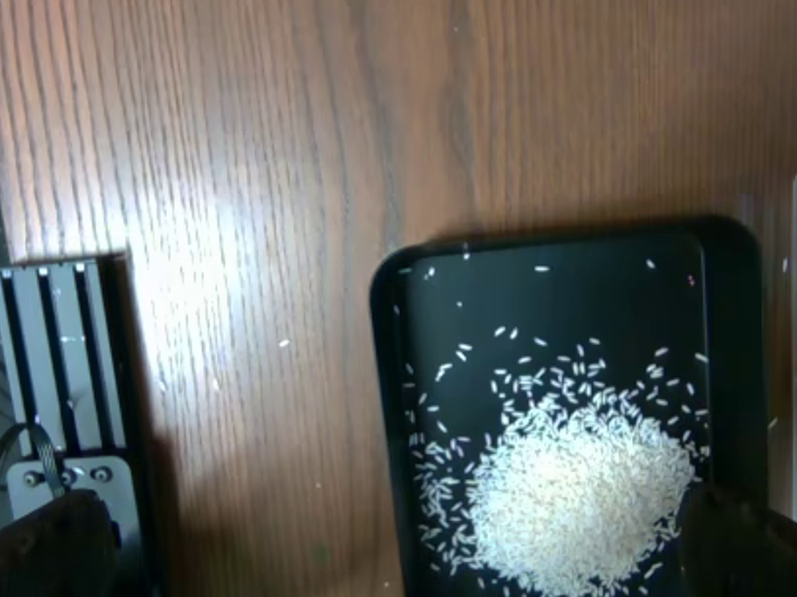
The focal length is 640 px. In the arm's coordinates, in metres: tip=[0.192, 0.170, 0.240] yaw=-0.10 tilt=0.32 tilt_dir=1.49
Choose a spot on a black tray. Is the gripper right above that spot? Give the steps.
Black tray: at (680, 302)
Where the gripper would land: (391, 295)
Offset right in the image ≈ 0.156 m
Offset up in the image ≈ -0.003 m
Image right, in the arm's axes = (cos(yaw), sin(yaw)) = (cos(-0.10), sin(-0.10)) = (0.995, -0.100)
Image up, in the arm's axes = (-sin(yaw), cos(yaw)) = (0.100, 0.995)
Move = offset right * image right + offset up * image up = 0.156 * (0.995, -0.100) + (-0.003) * (0.100, 0.995) = (0.155, -0.019) m
New position = tip + move = (0.192, 0.170) + (0.155, -0.019) = (0.347, 0.151) m
Length of the move = sqrt(0.155^2 + (-0.019)^2) = 0.156 m
Lined up (within 0.02 m)? 0.156 >= 0.02, so no
